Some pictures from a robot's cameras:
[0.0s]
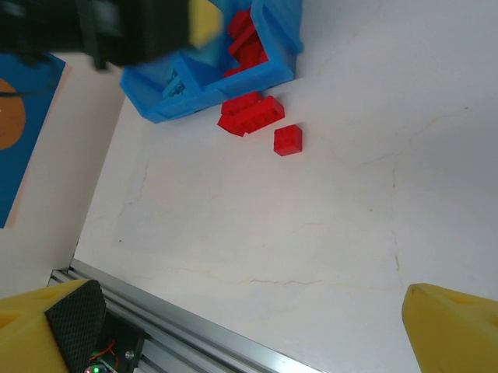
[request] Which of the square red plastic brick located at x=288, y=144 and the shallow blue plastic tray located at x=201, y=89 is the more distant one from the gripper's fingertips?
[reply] shallow blue plastic tray
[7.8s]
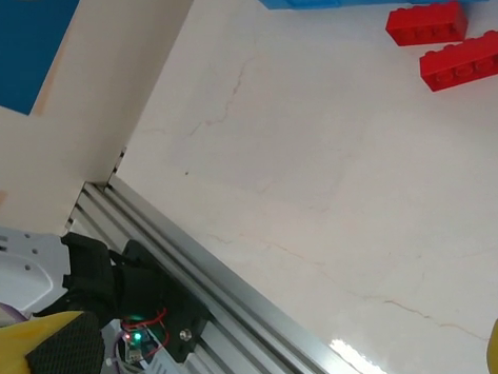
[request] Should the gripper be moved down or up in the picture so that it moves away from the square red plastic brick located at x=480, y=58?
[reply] down
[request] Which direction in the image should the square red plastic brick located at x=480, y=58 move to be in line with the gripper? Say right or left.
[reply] left
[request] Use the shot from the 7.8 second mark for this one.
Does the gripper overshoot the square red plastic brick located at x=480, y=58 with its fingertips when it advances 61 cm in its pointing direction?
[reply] Yes
